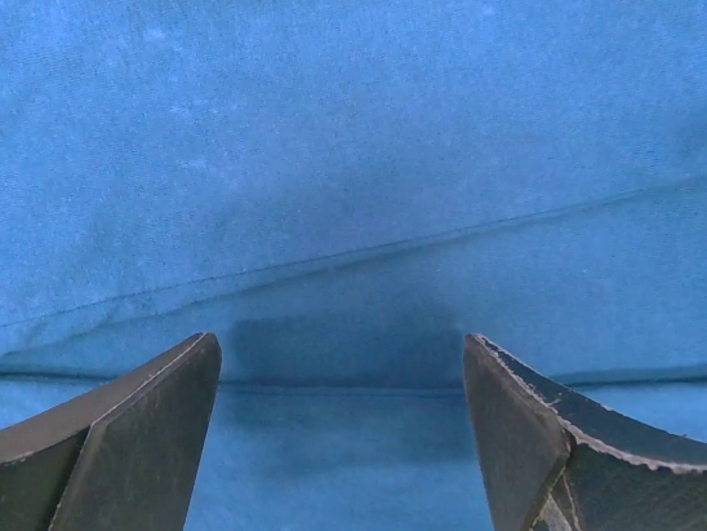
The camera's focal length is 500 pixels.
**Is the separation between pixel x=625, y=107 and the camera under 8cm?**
no

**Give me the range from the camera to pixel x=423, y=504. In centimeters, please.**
16.6cm

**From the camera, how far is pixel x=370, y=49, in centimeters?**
14.5cm

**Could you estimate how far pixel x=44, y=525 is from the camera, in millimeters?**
68mm

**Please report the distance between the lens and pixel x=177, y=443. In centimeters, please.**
11.6cm

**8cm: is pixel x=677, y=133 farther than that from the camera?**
yes

